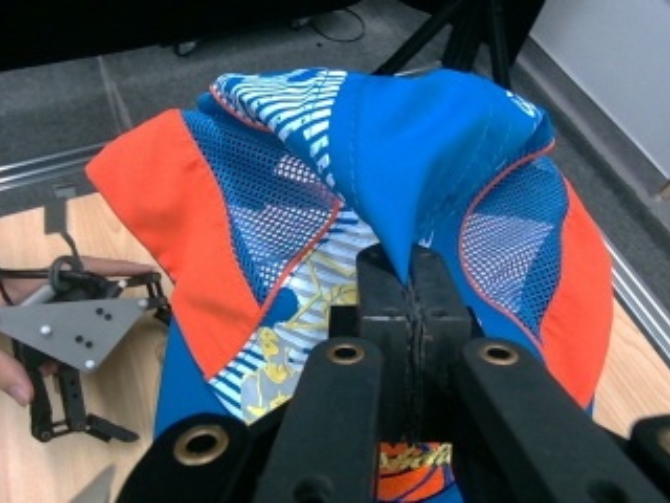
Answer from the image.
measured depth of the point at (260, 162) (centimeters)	14.2
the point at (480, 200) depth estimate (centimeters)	13.8
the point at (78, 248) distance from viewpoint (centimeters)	47.5
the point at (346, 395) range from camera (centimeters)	6.2
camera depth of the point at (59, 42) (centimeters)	132.5
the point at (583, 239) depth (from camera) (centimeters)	14.1
